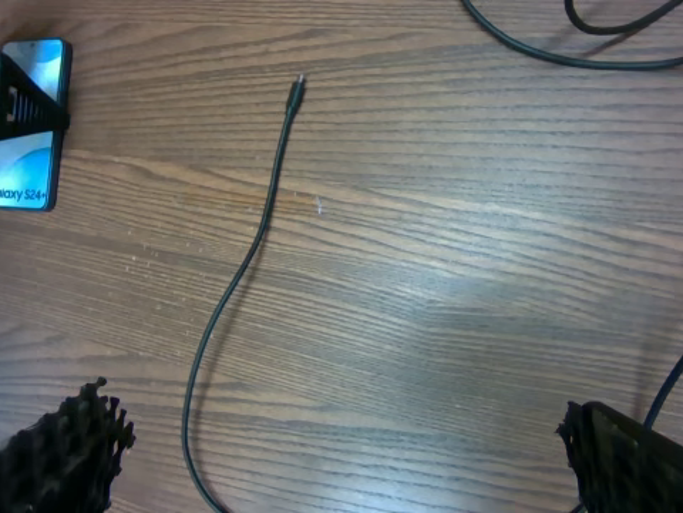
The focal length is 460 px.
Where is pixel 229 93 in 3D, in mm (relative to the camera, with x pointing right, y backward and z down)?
(-91, -380, -134)

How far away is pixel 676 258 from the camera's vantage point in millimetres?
286

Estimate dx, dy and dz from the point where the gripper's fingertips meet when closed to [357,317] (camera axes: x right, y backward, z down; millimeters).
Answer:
(10, -246, 10)

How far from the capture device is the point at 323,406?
345 millimetres

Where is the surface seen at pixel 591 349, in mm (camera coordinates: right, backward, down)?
(163, -297, 61)

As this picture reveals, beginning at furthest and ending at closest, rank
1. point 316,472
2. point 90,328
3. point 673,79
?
point 90,328 > point 316,472 > point 673,79

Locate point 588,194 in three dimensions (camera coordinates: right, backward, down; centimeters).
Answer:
(16.5, -30.2, -4.1)

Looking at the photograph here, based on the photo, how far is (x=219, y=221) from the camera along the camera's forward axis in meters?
0.376

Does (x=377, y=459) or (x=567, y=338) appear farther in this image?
(x=377, y=459)

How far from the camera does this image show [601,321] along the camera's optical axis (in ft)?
0.973

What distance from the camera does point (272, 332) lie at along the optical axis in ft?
1.178

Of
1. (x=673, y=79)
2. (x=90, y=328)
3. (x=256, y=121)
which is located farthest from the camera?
(x=90, y=328)

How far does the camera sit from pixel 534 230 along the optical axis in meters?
0.311

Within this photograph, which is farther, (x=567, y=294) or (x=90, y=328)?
(x=90, y=328)

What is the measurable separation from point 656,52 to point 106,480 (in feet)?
1.215

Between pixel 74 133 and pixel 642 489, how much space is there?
47.8 centimetres

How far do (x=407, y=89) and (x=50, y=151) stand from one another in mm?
320

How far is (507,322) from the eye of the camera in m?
0.312

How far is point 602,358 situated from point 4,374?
19.73 inches

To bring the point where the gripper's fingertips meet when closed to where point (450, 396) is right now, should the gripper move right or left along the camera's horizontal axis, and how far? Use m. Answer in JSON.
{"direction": "right", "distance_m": 0.074}

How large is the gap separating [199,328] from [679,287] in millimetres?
343

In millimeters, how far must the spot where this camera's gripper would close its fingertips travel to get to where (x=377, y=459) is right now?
263

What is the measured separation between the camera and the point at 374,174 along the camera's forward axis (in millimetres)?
343

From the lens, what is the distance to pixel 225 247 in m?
0.374

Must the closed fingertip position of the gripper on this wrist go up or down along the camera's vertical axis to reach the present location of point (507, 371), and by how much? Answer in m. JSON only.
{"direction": "down", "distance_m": 0.043}

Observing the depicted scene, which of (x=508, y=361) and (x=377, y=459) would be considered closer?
(x=508, y=361)

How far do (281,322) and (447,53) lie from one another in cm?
23.5
